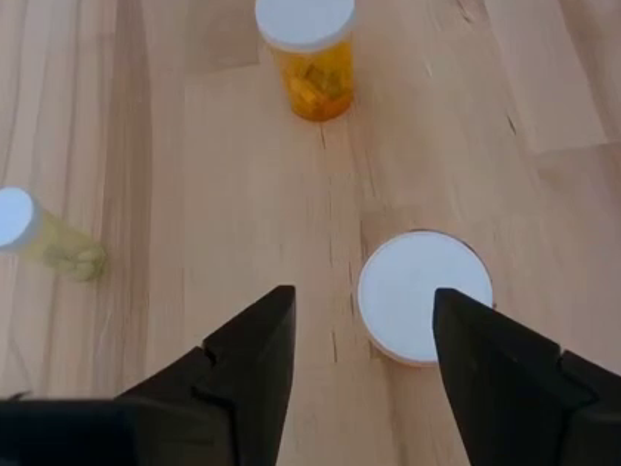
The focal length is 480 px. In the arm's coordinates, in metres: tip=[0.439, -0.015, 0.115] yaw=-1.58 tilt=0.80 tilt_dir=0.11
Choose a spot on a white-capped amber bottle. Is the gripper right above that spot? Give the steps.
White-capped amber bottle: at (305, 5)
Going straight down, the gripper lands at: (381, 360)
Gap right in the picture ~ -0.026 m
Gap up in the picture ~ 0.152 m
Picture right, in the arm's axes = (cos(yaw), sin(yaw)) = (cos(-1.58), sin(-1.58)) = (-0.009, -1.000)
Picture up, in the arm's axes = (-sin(yaw), cos(yaw)) = (1.000, -0.009)
Move = gap right * picture right + gap up * picture up = -0.026 * (-0.009, -1.000) + 0.152 * (1.000, -0.009) = (0.152, 0.025) m
Target = tip + move = (0.439, -0.015) + (0.152, 0.025) = (0.591, 0.010) m
Length of the move = sqrt(0.152**2 + 0.025**2) = 0.154 m
Lined up (within 0.02 m)? 0.154 >= 0.02, so no
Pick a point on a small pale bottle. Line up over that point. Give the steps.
Small pale bottle: at (17, 227)
Going straight down, the gripper lands at: (381, 360)
Gap right in the picture ~ -0.144 m
Gap up in the picture ~ 0.054 m
Picture right, in the arm's axes = (cos(yaw), sin(yaw)) = (cos(-1.58), sin(-1.58)) = (-0.009, -1.000)
Picture up, in the arm's axes = (-sin(yaw), cos(yaw)) = (1.000, -0.009)
Move = gap right * picture right + gap up * picture up = -0.144 * (-0.009, -1.000) + 0.054 * (1.000, -0.009) = (0.055, 0.144) m
Target = tip + move = (0.439, -0.015) + (0.055, 0.144) = (0.494, 0.129) m
Length of the move = sqrt(0.055**2 + 0.144**2) = 0.154 m
Lined up before moving (within 0.02 m)? 0.154 >= 0.02, so no
